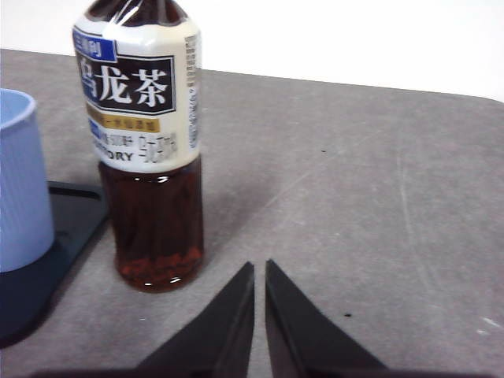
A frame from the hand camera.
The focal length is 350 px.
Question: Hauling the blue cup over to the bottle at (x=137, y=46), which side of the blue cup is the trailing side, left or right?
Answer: left

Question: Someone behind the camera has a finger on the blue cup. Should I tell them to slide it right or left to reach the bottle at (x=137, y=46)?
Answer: right

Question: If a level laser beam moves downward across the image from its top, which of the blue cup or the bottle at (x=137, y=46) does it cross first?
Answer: the bottle

